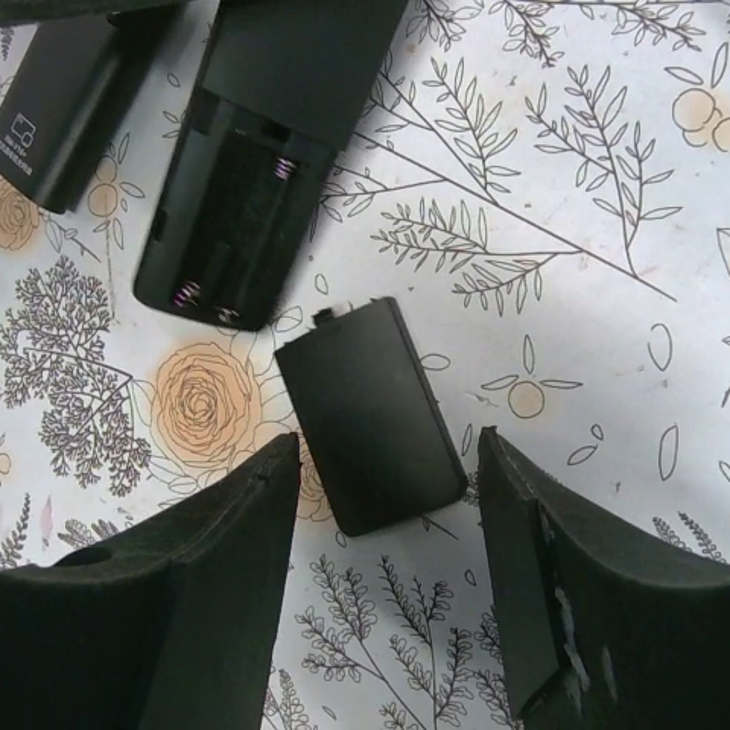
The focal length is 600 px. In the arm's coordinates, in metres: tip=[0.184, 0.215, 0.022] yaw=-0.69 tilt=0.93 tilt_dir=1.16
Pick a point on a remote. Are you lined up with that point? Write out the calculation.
Remote: at (234, 199)
Where the gripper would land, going straight down: (398, 445)
Offset right in the image ~ -0.036 m
Offset up in the image ~ 0.062 m
Image right, in the arm's axes = (cos(yaw), sin(yaw)) = (cos(-0.69), sin(-0.69)) = (0.771, -0.637)
Image up, in the arm's axes = (-sin(yaw), cos(yaw)) = (0.637, 0.771)
Move = offset right * image right + offset up * image up = -0.036 * (0.771, -0.637) + 0.062 * (0.637, 0.771) = (0.012, 0.071) m
Goal = tip + move = (0.184, 0.215) + (0.012, 0.071) = (0.196, 0.286) m
Distance to move = sqrt(0.012**2 + 0.071**2) = 0.072 m
Lined up (within 0.02 m)? 0.072 >= 0.02, so no
